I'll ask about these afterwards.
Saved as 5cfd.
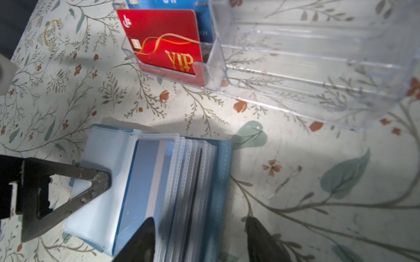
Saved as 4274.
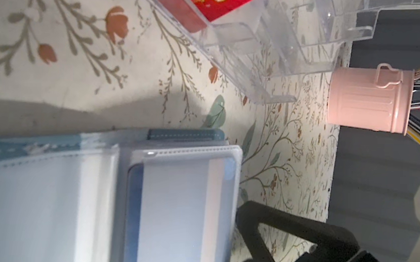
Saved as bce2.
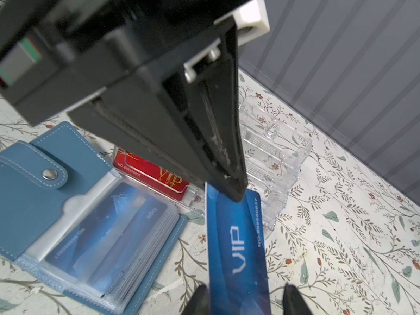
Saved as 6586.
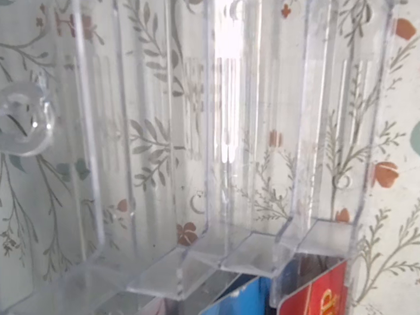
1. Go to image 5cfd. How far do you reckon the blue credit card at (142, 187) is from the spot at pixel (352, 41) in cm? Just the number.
17.3
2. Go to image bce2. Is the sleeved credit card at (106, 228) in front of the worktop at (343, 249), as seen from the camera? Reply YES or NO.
YES
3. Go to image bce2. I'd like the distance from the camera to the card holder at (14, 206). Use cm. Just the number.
20.7
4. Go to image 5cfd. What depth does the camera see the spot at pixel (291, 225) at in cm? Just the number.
10.4
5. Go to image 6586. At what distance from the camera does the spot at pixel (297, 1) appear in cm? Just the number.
15.0
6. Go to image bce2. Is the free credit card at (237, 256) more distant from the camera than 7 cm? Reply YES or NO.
YES
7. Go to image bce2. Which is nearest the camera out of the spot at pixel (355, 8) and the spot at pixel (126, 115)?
spot at pixel (126, 115)
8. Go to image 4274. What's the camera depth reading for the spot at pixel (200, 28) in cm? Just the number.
15.6
